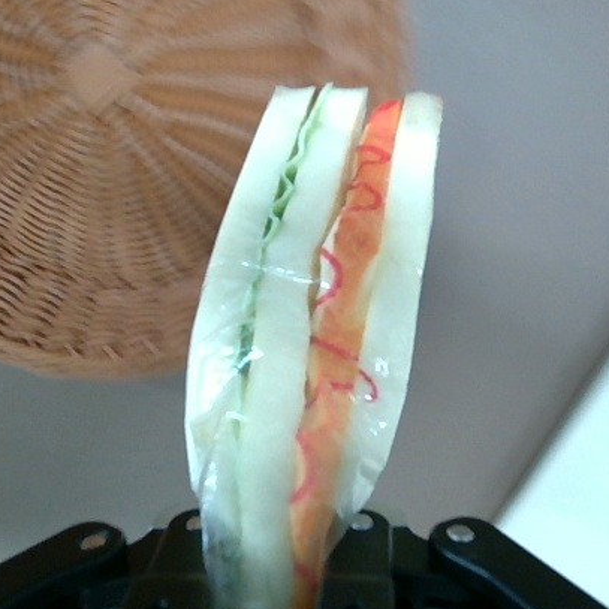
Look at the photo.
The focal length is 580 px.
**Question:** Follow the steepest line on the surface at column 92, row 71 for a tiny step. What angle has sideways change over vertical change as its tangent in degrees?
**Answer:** 89°.

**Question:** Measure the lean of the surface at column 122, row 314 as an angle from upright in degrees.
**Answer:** 30°.

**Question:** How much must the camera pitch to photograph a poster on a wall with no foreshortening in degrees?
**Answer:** 71°.

